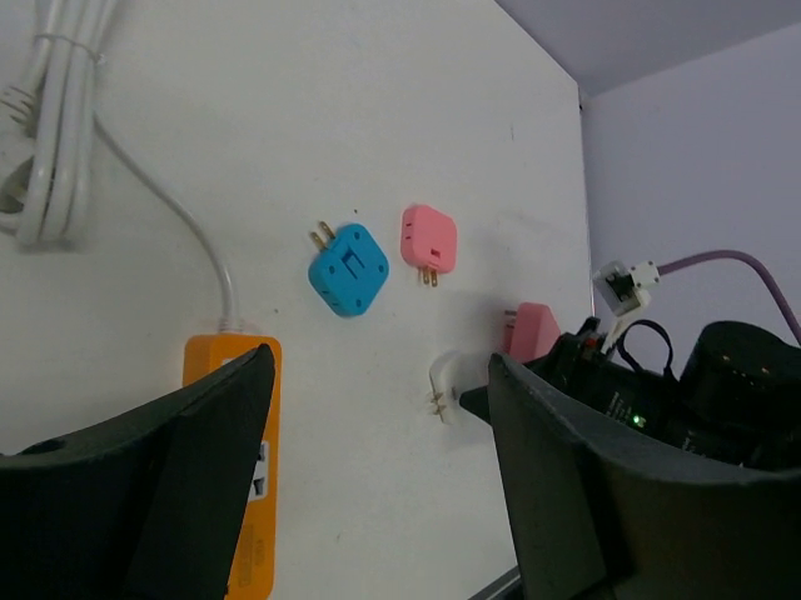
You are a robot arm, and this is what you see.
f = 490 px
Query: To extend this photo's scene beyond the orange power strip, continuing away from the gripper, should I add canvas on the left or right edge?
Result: left
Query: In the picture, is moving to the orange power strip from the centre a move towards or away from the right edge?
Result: away from
